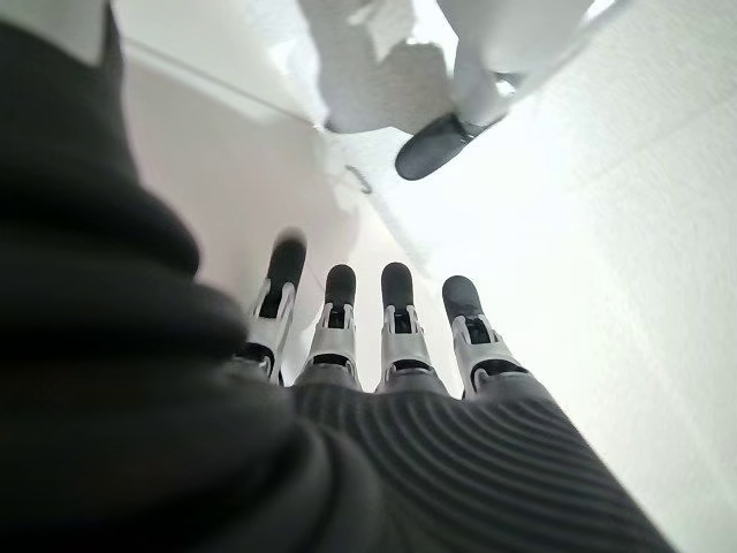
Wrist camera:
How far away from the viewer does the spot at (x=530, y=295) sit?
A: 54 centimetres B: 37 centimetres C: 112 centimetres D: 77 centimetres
A
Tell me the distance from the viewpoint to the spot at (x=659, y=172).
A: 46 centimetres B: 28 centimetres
A
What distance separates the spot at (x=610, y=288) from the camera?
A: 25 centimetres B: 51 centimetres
B
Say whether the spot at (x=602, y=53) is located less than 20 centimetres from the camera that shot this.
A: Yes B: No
B
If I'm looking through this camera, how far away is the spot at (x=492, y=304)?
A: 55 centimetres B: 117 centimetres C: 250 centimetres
A
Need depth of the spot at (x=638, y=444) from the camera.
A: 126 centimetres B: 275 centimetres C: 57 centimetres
C
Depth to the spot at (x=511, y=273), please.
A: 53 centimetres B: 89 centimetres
A
